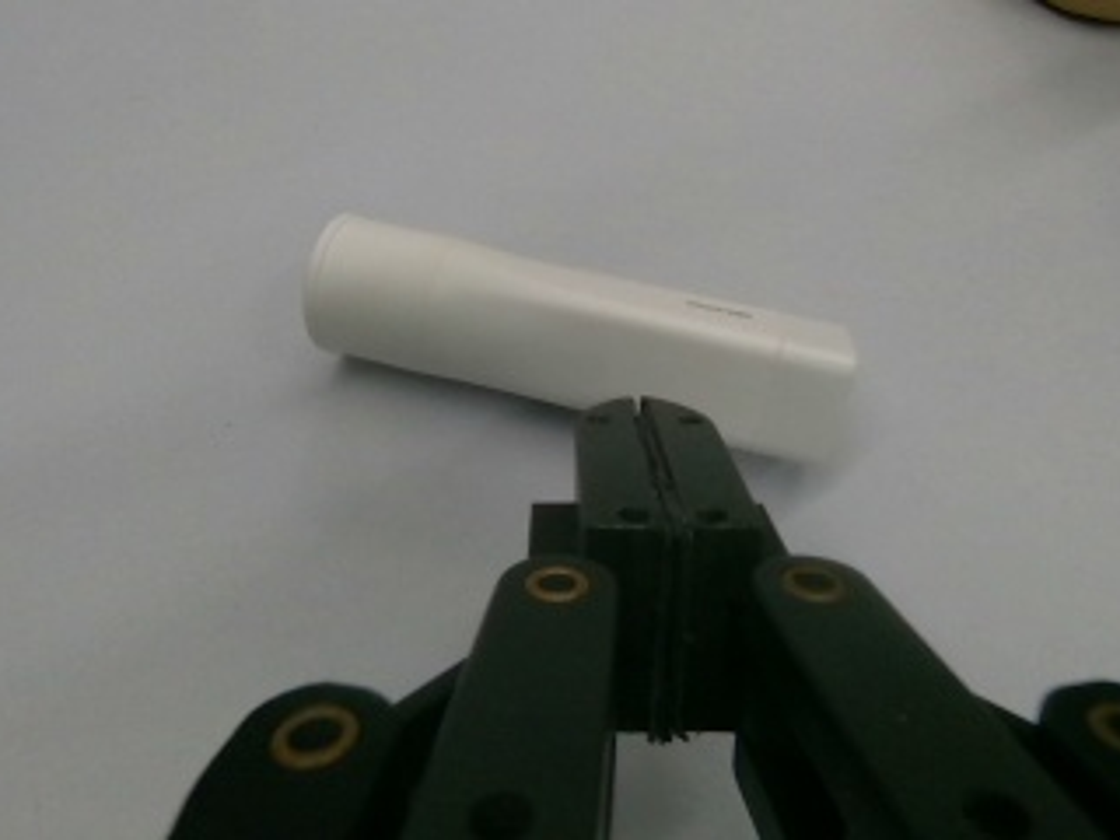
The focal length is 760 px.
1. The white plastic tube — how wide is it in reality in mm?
23
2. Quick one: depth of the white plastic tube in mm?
128
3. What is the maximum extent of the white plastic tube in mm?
91
